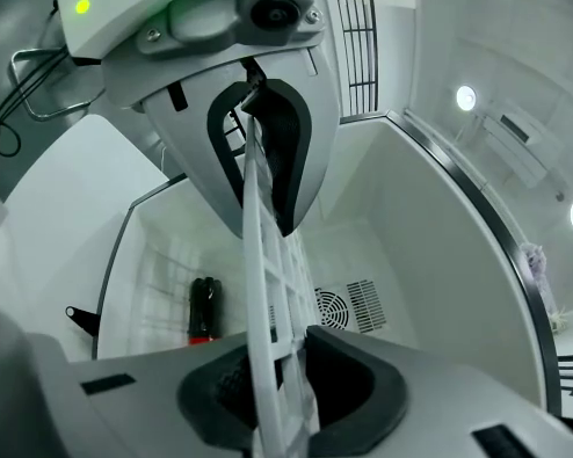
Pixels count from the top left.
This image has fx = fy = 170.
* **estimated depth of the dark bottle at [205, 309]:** 28.8 centimetres
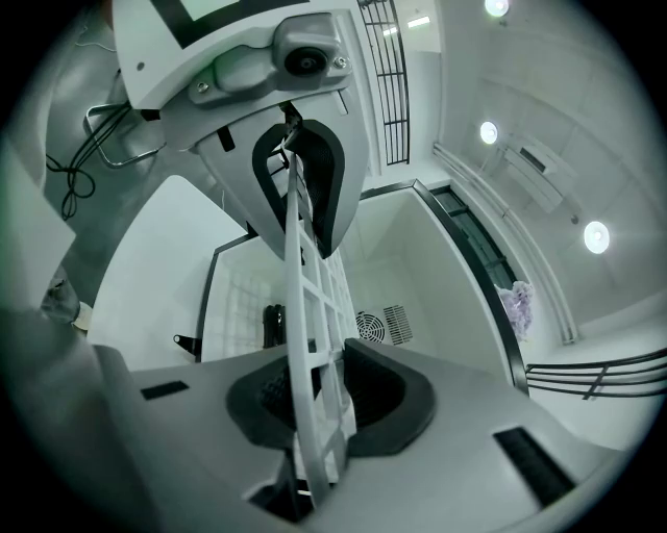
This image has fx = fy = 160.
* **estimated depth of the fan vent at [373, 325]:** 34.1 centimetres
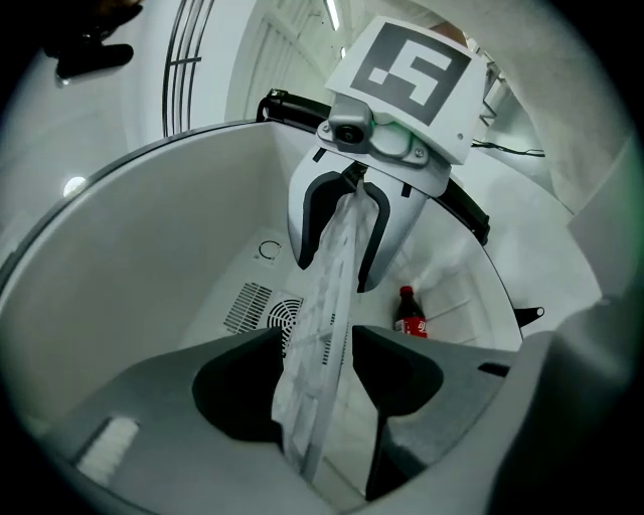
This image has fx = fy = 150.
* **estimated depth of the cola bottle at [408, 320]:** 24.6 centimetres
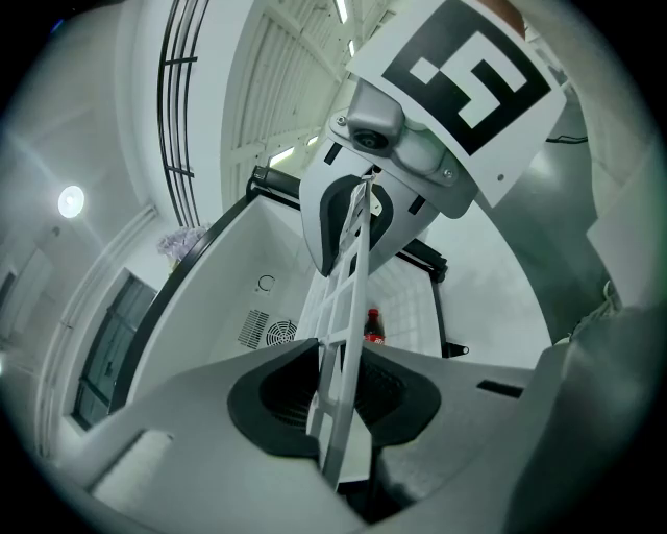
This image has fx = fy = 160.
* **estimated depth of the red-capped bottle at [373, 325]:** 39.6 centimetres
